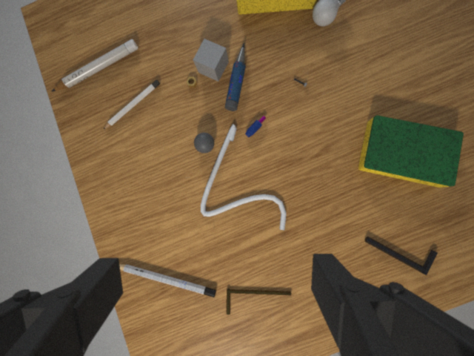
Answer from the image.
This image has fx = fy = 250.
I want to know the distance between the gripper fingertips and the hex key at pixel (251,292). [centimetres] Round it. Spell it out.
Twenty-three centimetres.

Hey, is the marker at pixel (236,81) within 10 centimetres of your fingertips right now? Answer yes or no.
No.

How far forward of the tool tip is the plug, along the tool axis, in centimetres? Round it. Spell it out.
Twenty-four centimetres.

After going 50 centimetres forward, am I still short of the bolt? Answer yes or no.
No.

